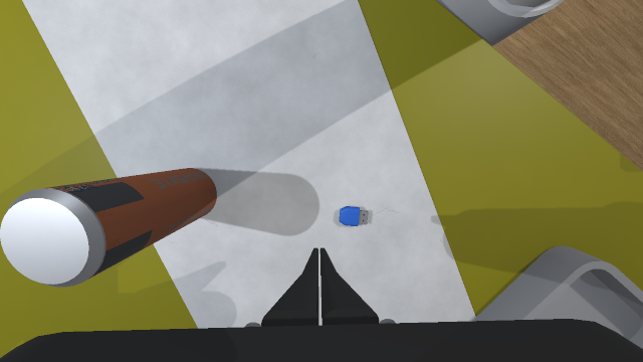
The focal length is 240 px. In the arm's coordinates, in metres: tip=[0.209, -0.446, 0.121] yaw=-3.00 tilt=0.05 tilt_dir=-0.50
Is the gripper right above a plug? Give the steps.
Plug: pixel (353, 216)
Where the gripper would land: (322, 204)
Offset right in the image ≈ 0.031 m
Offset up in the image ≈ -0.010 m
Image right, in the arm's axes = (cos(yaw), sin(yaw)) = (cos(-3.00), sin(-3.00)) = (-0.990, -0.141)
Image up, in the arm's axes = (-sin(yaw), cos(yaw)) = (0.141, -0.990)
Move = offset right * image right + offset up * image up = 0.031 * (-0.990, -0.141) + (-0.010) * (0.141, -0.990) = (-0.032, 0.006) m
New position = tip + move = (0.209, -0.446) + (-0.032, 0.006) = (0.177, -0.440) m
Distance to move = sqrt((-0.032)^2 + 0.006^2) = 0.033 m
Lined up (within 0.02 m)? 0.033 >= 0.02, so no
